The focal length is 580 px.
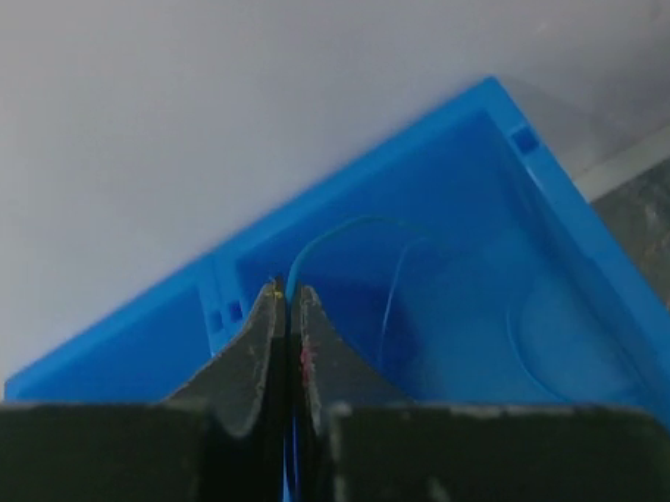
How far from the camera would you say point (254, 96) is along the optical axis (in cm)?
21.5

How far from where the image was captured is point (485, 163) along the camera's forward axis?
262 mm

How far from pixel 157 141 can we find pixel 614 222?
0.766ft

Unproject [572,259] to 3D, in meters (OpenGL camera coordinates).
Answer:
(0.094, -0.003, -0.235)

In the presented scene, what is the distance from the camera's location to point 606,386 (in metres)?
0.28

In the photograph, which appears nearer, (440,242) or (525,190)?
(525,190)

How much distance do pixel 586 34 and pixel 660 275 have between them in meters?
0.12

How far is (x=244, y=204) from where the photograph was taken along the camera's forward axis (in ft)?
0.86

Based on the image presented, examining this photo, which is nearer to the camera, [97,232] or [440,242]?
[97,232]

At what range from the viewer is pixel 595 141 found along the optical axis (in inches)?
12.28

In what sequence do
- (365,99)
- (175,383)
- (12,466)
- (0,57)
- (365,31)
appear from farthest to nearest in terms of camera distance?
(175,383) → (365,99) → (365,31) → (0,57) → (12,466)

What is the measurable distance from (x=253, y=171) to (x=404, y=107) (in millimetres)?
71

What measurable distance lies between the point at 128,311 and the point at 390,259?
0.14 metres

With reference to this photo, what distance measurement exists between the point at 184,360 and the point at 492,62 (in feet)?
0.75

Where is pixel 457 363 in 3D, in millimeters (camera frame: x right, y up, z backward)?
(65, -60, -314)

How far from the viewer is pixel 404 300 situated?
33.8 centimetres

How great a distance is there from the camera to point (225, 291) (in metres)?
0.26

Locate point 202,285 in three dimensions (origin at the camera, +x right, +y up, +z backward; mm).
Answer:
(-63, -16, -271)

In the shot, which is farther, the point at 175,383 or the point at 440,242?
the point at 175,383

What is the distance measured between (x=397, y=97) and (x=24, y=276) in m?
0.18

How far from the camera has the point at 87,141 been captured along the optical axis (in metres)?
0.21

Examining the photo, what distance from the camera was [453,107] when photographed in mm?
242

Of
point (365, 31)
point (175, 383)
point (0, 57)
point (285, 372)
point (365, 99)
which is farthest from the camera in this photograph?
point (175, 383)
